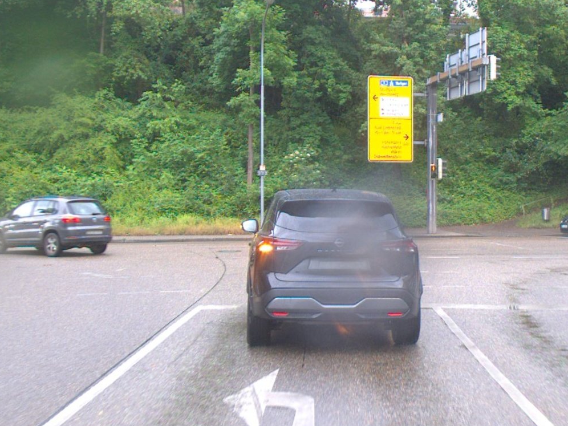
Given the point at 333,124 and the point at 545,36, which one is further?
the point at 333,124

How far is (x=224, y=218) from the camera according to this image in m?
42.5

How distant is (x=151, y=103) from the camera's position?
1830 inches

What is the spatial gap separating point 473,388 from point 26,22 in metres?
51.4

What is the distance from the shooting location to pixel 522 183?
47.5m

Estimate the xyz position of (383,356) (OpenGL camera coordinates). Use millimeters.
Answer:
(970, -1341, -8970)

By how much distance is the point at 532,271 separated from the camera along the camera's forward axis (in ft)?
66.9

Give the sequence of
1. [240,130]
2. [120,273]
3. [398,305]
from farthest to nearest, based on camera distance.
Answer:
[240,130] → [120,273] → [398,305]

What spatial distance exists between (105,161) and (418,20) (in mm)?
16430

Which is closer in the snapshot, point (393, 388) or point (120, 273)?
point (393, 388)

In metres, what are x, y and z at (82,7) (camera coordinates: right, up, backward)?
(-12.08, 11.81, -56.61)

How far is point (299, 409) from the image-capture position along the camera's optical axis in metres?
8.60

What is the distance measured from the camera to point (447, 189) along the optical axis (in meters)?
46.1

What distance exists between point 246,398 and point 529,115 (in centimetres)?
4290

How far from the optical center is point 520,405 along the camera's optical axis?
22.5ft

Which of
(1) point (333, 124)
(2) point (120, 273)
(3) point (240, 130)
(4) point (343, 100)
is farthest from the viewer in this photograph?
(1) point (333, 124)

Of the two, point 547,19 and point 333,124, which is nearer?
point 547,19

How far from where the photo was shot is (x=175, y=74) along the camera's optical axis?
55015 millimetres

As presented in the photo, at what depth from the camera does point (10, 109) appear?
52.1 meters

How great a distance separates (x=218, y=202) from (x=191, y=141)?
11.0 ft

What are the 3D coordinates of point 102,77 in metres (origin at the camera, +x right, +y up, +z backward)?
(-9.87, 7.07, -51.23)

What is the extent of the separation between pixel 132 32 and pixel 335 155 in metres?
16.5

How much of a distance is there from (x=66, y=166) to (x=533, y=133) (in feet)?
77.0
